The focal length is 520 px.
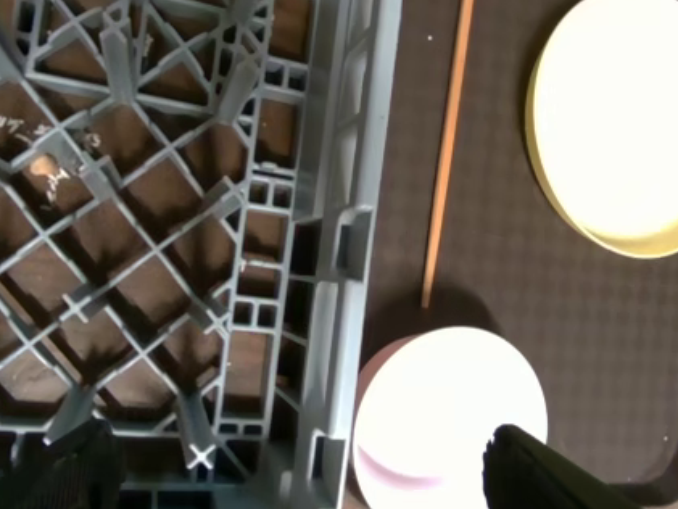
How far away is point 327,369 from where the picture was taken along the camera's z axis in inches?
8.83

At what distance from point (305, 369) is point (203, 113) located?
14.5 cm

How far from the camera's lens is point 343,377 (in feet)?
0.698

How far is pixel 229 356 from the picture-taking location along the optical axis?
0.283 m

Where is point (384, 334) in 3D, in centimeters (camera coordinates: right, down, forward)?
(2.7, 4.9, 32.2)

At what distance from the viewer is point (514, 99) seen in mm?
358

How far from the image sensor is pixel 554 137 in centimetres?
36.2

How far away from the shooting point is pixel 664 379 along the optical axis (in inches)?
15.73

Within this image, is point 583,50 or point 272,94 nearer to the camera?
point 272,94

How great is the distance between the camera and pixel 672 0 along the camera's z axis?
0.379 metres

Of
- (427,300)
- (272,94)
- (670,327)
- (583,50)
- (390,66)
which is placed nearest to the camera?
(390,66)

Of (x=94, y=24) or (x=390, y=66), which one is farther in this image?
(x=94, y=24)

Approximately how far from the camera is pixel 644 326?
0.394 metres

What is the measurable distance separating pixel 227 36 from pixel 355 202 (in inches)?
5.33

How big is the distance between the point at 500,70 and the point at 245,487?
302 millimetres

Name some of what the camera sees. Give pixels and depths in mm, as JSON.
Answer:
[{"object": "pinkish-white bowl", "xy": [445, 434], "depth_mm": 335}]

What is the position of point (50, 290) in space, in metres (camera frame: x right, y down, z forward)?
(-0.149, 0.019, 0.258)

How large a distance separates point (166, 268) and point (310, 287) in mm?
76
